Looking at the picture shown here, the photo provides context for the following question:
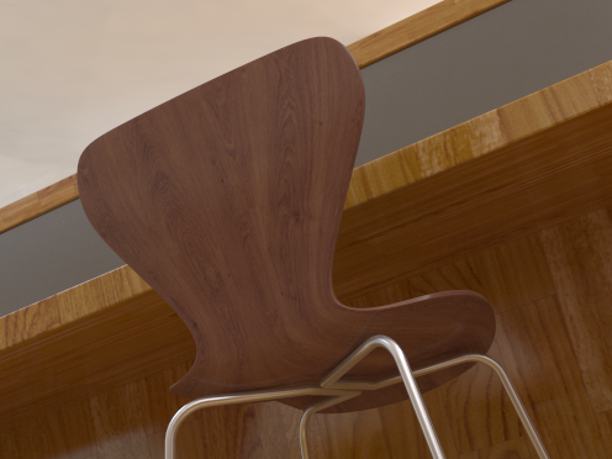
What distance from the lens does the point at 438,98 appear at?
1.90 m

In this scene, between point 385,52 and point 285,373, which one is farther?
point 385,52

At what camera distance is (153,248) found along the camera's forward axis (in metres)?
1.28

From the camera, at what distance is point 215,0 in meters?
7.14

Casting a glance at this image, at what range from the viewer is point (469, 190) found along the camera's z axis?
4.68 ft

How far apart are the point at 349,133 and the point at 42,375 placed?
2.97 ft

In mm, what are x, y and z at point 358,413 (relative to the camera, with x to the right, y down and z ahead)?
(89, 310, 1840)

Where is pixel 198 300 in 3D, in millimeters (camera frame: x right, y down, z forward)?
(-121, 80, 1253)

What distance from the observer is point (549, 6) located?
1819mm

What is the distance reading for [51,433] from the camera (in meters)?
2.17

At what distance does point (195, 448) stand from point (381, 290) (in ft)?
1.51

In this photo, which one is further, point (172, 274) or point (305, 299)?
point (172, 274)

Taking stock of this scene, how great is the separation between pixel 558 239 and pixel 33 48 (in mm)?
6835

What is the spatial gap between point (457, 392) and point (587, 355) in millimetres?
226

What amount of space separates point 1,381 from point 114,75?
23.0 ft

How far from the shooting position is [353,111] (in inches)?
46.2

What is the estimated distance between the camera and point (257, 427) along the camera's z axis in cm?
194

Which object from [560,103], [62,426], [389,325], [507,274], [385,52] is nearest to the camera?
[389,325]

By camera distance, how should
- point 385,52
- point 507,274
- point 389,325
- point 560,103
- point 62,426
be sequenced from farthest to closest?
point 62,426, point 385,52, point 507,274, point 560,103, point 389,325

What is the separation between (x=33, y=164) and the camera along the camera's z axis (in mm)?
11545

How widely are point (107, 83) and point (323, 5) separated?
2277mm

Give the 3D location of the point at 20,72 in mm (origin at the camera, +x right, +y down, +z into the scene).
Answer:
(-2147, -1191, 8537)
